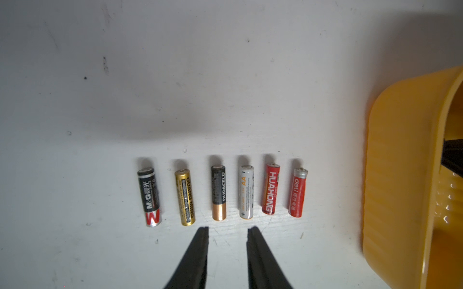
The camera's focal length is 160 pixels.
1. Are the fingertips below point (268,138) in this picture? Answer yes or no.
Yes.
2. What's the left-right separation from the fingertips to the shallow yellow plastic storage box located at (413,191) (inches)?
6.2 inches right to line up with the shallow yellow plastic storage box located at (413,191).
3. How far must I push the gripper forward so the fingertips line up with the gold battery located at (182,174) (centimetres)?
Around 5.3 centimetres to go.
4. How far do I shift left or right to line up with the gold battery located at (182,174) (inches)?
Looks like 1.6 inches left.
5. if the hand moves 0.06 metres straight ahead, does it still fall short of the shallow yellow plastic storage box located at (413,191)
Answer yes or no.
no
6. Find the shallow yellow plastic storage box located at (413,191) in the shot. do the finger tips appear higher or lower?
In the shot, the finger tips appear lower than the shallow yellow plastic storage box located at (413,191).
